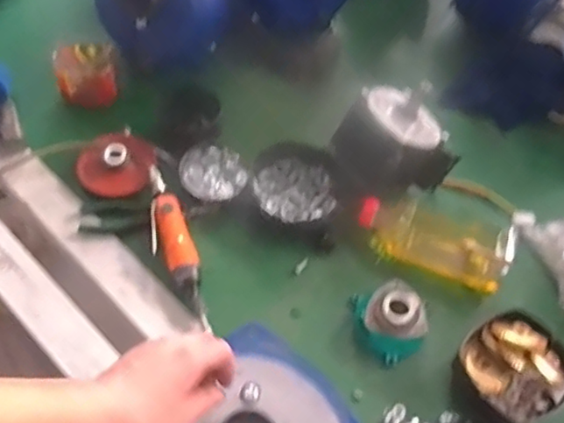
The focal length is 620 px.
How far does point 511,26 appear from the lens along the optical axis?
43.87 inches

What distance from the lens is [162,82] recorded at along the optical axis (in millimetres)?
1029

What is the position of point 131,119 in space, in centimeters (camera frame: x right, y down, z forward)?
(-24.2, -14.8, 100.4)

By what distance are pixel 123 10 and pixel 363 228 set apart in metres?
0.49

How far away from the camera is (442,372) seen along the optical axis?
79.9 cm

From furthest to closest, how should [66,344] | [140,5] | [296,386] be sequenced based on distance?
[140,5], [66,344], [296,386]

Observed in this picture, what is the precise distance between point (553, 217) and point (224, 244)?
1.659 ft

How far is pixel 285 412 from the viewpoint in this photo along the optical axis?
613mm

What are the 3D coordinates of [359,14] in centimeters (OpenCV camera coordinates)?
(16.3, -41.4, 131.0)

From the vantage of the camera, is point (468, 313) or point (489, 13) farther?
point (489, 13)

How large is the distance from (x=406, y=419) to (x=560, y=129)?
1.949ft

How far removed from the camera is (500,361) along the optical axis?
0.78 metres

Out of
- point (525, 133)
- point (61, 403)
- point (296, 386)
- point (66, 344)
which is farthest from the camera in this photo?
point (525, 133)

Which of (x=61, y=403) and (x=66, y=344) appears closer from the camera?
(x=61, y=403)

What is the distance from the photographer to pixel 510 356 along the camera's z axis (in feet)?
2.56

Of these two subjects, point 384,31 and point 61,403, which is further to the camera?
point 384,31

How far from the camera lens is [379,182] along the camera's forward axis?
0.86 meters

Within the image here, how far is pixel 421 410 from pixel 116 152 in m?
0.56

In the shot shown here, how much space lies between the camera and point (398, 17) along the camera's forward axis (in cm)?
130.7

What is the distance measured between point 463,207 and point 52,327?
0.62m

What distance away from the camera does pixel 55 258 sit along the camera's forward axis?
5.437ft

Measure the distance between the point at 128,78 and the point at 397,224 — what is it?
0.51 metres

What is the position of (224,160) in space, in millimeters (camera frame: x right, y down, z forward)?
(-88, -78, 958)
